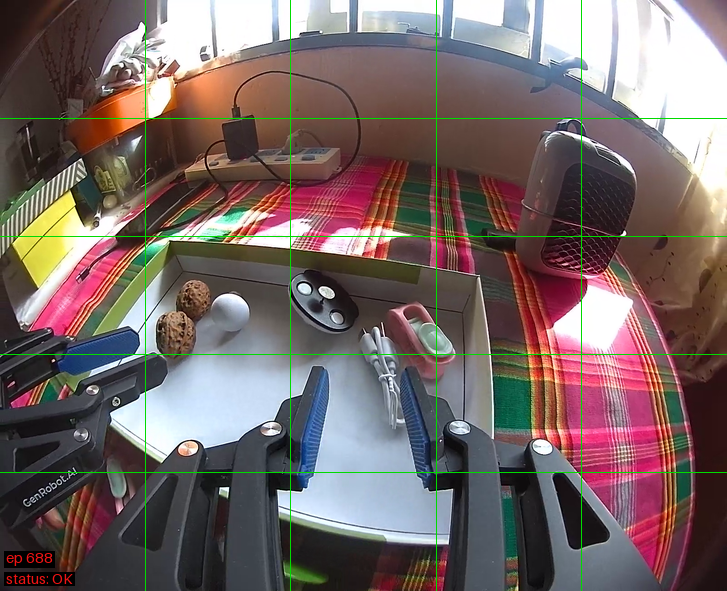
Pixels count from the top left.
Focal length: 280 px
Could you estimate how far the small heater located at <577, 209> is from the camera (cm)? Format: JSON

{"result_cm": 16}

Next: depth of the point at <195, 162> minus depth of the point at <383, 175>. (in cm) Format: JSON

{"result_cm": 11}

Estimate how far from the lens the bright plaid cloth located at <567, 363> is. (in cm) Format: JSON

{"result_cm": 16}

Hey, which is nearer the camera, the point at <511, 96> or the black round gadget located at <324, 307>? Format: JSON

{"result": "black round gadget located at <324, 307>"}

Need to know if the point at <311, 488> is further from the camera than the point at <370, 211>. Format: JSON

{"result": false}

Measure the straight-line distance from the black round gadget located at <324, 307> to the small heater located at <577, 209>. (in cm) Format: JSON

{"result_cm": 21}

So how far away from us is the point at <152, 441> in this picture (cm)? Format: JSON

{"result_cm": 12}

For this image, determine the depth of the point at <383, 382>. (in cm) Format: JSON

{"result_cm": 14}

